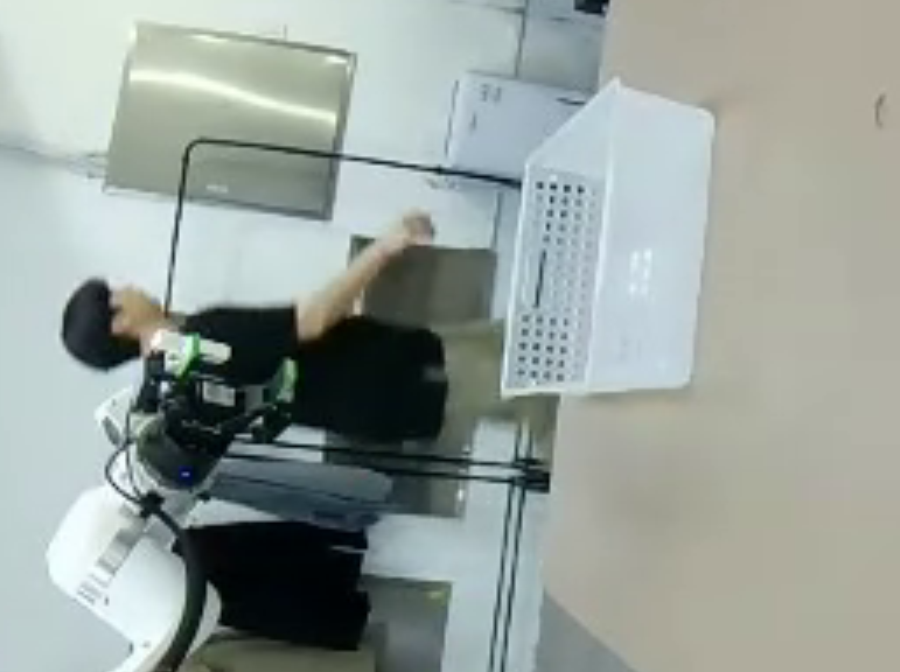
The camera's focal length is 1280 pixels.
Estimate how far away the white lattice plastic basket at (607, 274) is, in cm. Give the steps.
True size ≈ 19.9 cm
Edges: (596, 391), (623, 87)
Apparent size = √((623 - 596)² + (391 - 87)²) = 305 px
Depth = focal length × true size / apparent size = 1280 × 19.9 / 305 = 83.5 cm
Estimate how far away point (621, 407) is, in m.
0.997
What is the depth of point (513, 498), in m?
4.198
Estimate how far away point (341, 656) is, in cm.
391.9
